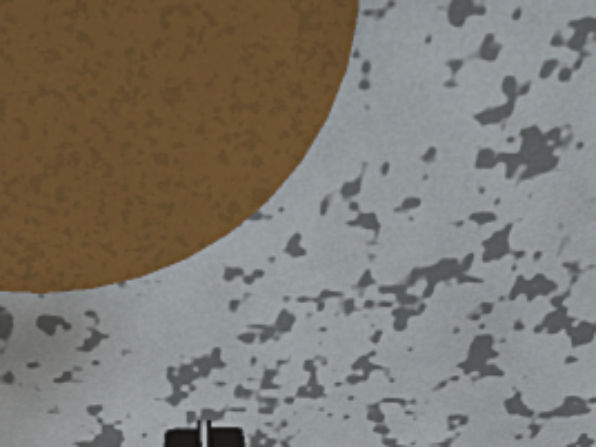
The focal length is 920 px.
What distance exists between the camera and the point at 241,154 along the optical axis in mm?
153

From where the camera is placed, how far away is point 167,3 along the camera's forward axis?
0.137 meters

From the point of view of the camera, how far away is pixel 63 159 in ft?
0.488

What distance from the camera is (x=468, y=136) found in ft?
0.528

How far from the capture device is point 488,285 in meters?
0.179

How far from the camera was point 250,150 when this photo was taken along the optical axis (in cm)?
15.2

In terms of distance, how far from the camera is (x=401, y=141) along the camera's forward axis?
160 millimetres

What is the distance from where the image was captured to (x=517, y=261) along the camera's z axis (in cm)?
17.7
